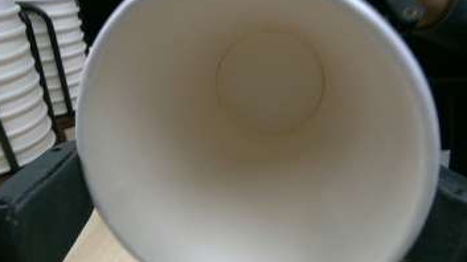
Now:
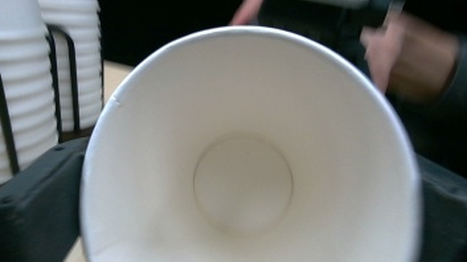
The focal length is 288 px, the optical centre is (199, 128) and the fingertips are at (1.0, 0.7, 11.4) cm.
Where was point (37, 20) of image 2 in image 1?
out of view
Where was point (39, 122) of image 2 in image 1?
[27, 106]
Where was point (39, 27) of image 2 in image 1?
[9, 3]
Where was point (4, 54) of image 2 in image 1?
out of view
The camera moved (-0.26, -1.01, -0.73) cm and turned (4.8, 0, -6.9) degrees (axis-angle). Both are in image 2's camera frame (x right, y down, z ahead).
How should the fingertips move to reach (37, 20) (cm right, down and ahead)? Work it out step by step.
Same point in image 1: out of view, so can't triangulate
Depth by eye ≈ 22.1 cm
Right of the camera ≈ -12.6 cm
Down from the camera ≈ -8.4 cm
Offset = (right, down, depth) - fingertips = (-12.6, -8.4, 22.1) - (1.0, 0.7, 11.4) = (-13.6, -9.1, 10.7) cm
Between the fingers? no
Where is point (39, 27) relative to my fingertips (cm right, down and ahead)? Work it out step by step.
Same point in image 1: (9, 3)
Lens distortion: small
With the camera's turn undone = (9, 3) rotated by (-4.8, 0, 6.9) degrees = (30, 10)
Disparity in y = 10 - 27 = -17 px
Pixels from centre = 10 - 128 = -118 px
Depth = (focal length * move down - pixels from centre * move ahead) / disparity = (288 * (-1.01) - (-118) * (-0.73)) / (-17) = (-290.88 - 86.14) / (-17) = -377.02 / (-17) = 22.2 cm
Right of the camera ≈ -12.5 cm
Down from the camera ≈ -7.9 cm
Offset = (right, down, depth) - fingertips = (-12.5, -7.9, 22.2) - (1.0, 0.7, 11.4) = (-13.5, -8.6, 10.8) cm
Between the fingers? no
